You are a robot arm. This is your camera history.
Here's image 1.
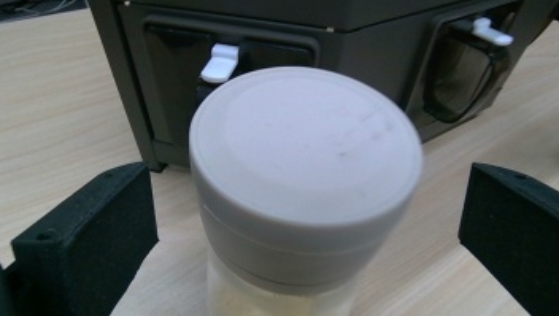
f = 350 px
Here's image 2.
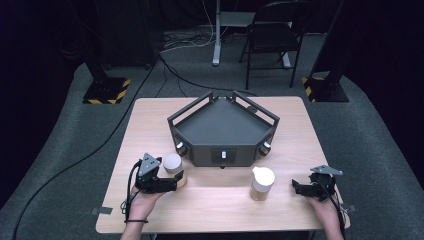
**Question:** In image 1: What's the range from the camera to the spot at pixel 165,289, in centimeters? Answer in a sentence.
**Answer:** From where the picture was taken, the spot at pixel 165,289 is about 14.5 centimeters away.

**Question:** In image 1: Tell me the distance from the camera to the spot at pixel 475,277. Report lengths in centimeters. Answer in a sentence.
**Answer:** The distance from the camera to the spot at pixel 475,277 is 15.9 centimeters.

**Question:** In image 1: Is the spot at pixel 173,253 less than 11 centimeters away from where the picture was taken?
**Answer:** no

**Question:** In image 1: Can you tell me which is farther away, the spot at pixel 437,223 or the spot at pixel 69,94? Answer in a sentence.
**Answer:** Seen from the camera, of the spot at pixel 437,223 and the spot at pixel 69,94 the further one is the spot at pixel 69,94.

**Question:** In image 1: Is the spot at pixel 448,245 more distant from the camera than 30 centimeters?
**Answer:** no

